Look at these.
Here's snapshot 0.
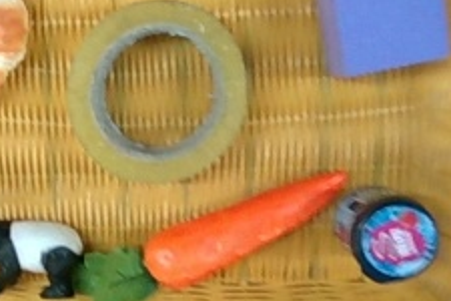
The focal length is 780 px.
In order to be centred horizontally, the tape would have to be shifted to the right.
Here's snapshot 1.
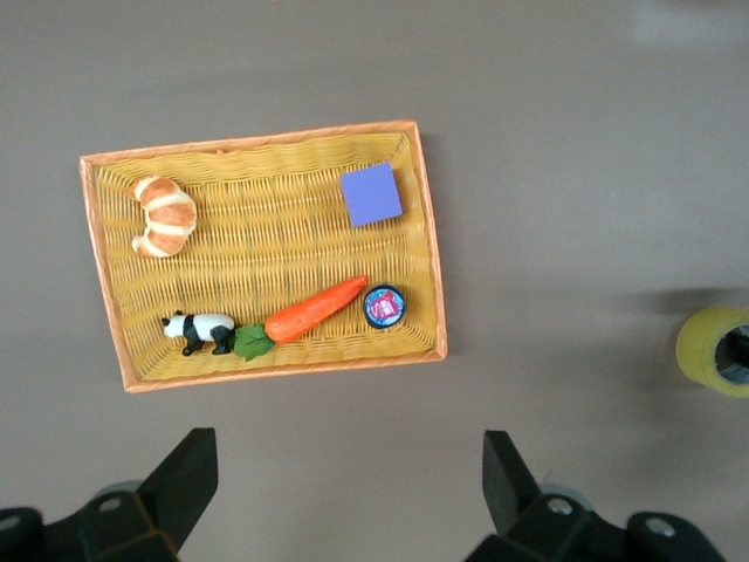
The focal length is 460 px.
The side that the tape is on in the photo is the right.
